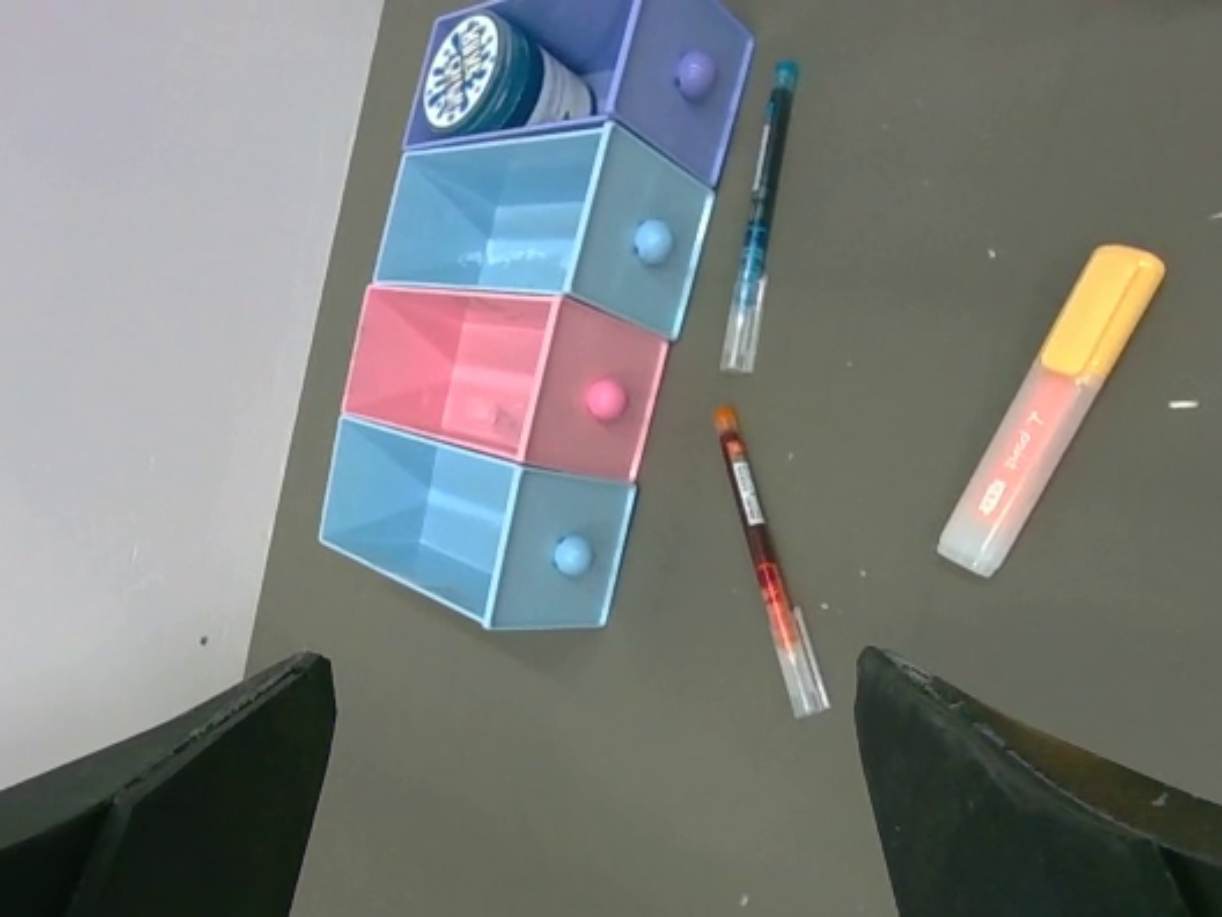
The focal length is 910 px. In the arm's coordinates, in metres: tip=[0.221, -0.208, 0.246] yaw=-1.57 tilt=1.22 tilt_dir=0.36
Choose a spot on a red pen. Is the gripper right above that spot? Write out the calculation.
Red pen: at (790, 635)
Where the gripper would land: (1065, 705)
Error right in the image: about -0.101 m
Error up in the image: about 0.032 m
Image right, in the arm's axes = (cos(yaw), sin(yaw)) = (cos(-1.57), sin(-1.57)) = (0.001, -1.000)
Image up, in the arm's axes = (-sin(yaw), cos(yaw)) = (1.000, 0.001)
Move = error right * image right + error up * image up = -0.101 * (0.001, -1.000) + 0.032 * (1.000, 0.001) = (0.032, 0.101) m
Target = tip + move = (0.221, -0.208) + (0.032, 0.101) = (0.253, -0.107) m
Distance to move = sqrt(0.032^2 + 0.101^2) = 0.106 m
Lined up (within 0.02 m)? 0.106 >= 0.02, so no
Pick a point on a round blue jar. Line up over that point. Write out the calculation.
Round blue jar: at (491, 79)
Where the gripper would land: (1065, 705)
Error right in the image: about -0.203 m
Error up in the image: about 0.309 m
Image right, in the arm's axes = (cos(yaw), sin(yaw)) = (cos(-1.57), sin(-1.57)) = (0.001, -1.000)
Image up, in the arm's axes = (-sin(yaw), cos(yaw)) = (1.000, 0.001)
Move = error right * image right + error up * image up = -0.203 * (0.001, -1.000) + 0.309 * (1.000, 0.001) = (0.309, 0.203) m
Target = tip + move = (0.221, -0.208) + (0.309, 0.203) = (0.530, -0.005) m
Distance to move = sqrt(0.309^2 + 0.203^2) = 0.370 m
Lined up before the move (within 0.02 m)? 0.370 >= 0.02, so no
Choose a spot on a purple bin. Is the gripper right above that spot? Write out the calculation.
Purple bin: at (667, 63)
Where the gripper would land: (1065, 705)
Error right in the image: about -0.113 m
Error up in the image: about 0.280 m
Image right, in the arm's axes = (cos(yaw), sin(yaw)) = (cos(-1.57), sin(-1.57)) = (0.001, -1.000)
Image up, in the arm's axes = (-sin(yaw), cos(yaw)) = (1.000, 0.001)
Move = error right * image right + error up * image up = -0.113 * (0.001, -1.000) + 0.280 * (1.000, 0.001) = (0.280, 0.113) m
Target = tip + move = (0.221, -0.208) + (0.280, 0.113) = (0.501, -0.095) m
Distance to move = sqrt(0.280^2 + 0.113^2) = 0.302 m
Lined up (within 0.02 m)? 0.302 >= 0.02, so no
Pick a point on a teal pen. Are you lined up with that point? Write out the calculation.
Teal pen: at (744, 329)
Where the gripper would land: (1065, 705)
Error right in the image: about -0.114 m
Error up in the image: about 0.170 m
Image right, in the arm's axes = (cos(yaw), sin(yaw)) = (cos(-1.57), sin(-1.57)) = (0.001, -1.000)
Image up, in the arm's axes = (-sin(yaw), cos(yaw)) = (1.000, 0.001)
Move = error right * image right + error up * image up = -0.114 * (0.001, -1.000) + 0.170 * (1.000, 0.001) = (0.170, 0.114) m
Target = tip + move = (0.221, -0.208) + (0.170, 0.114) = (0.391, -0.094) m
Distance to move = sqrt(0.170^2 + 0.114^2) = 0.205 m
Lined up (within 0.02 m)? 0.205 >= 0.02, so no
